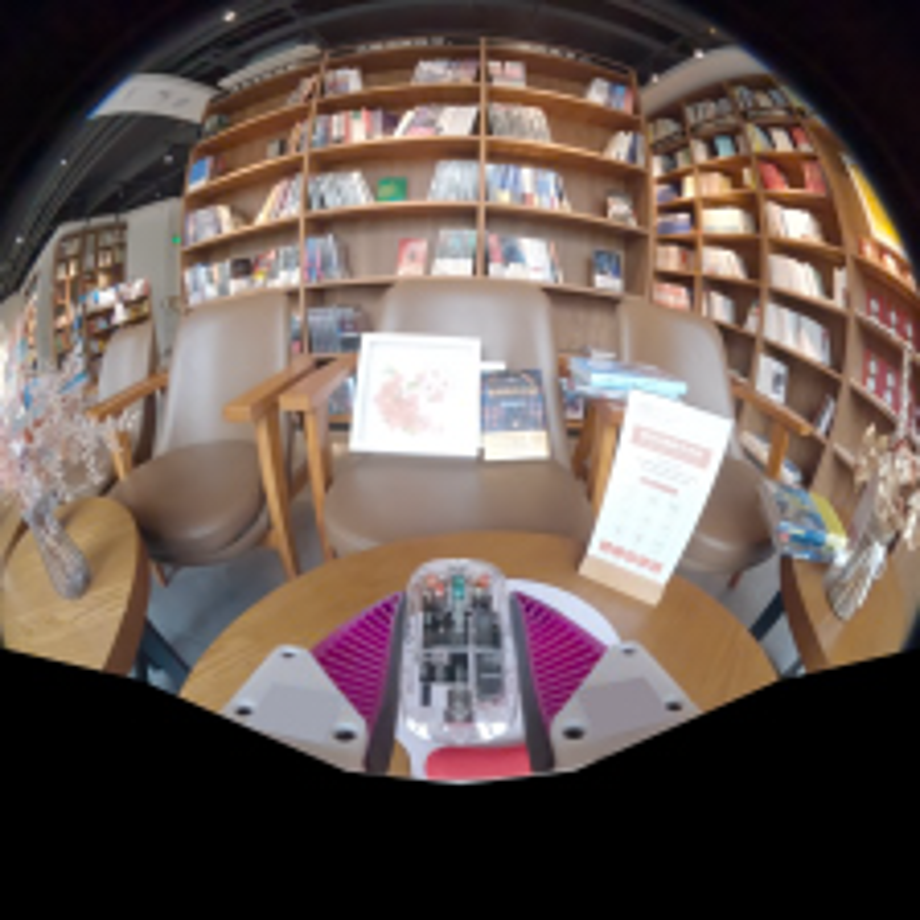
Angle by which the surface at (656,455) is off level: 87°
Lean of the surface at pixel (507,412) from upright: 37°
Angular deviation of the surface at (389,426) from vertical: 37°
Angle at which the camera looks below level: 29°
